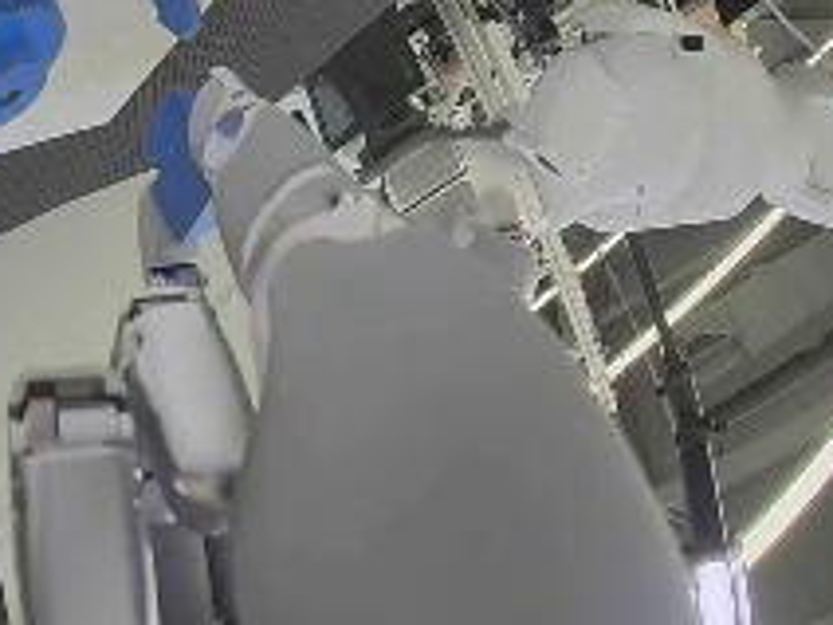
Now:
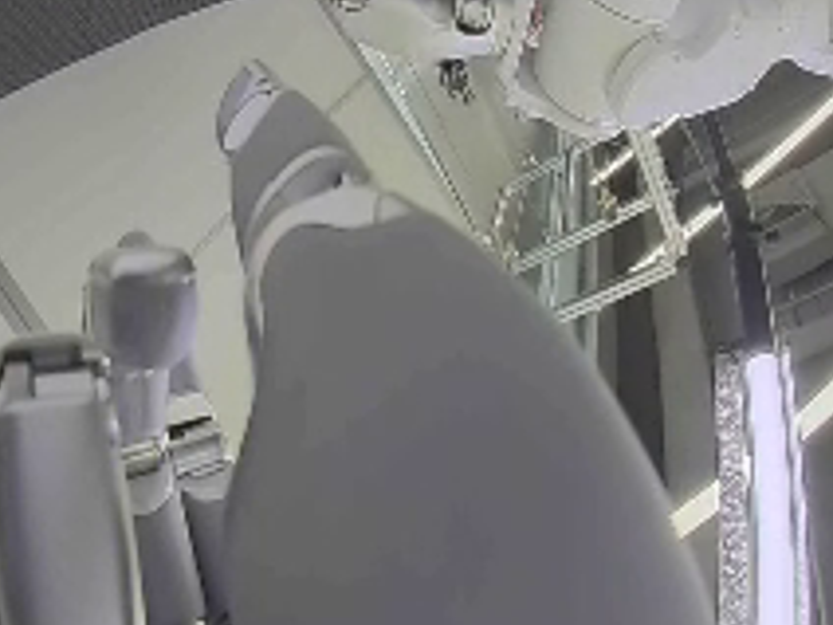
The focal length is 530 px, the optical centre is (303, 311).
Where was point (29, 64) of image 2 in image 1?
out of view
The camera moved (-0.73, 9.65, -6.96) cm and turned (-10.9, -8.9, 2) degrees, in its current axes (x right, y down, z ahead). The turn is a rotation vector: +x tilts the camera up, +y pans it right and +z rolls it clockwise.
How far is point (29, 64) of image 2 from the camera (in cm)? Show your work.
Match in image 1: out of view, so can't triangulate
Depth ≈ 37.1 cm
